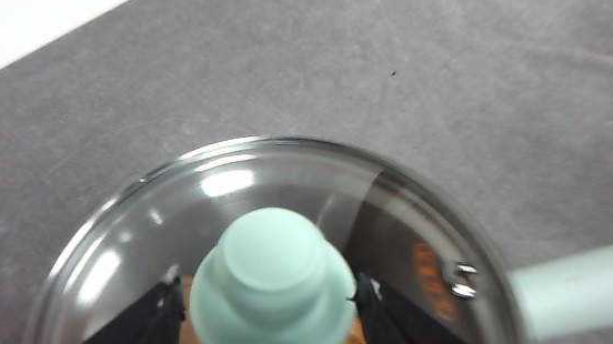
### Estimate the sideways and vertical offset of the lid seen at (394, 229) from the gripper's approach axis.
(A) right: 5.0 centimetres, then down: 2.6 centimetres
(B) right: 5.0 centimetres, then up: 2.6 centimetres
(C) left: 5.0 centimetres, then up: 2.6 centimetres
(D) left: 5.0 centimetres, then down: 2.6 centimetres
(A)

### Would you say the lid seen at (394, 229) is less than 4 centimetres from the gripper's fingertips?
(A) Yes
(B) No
(B)

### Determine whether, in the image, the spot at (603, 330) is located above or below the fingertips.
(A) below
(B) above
(A)

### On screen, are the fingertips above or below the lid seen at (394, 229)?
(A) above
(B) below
(B)

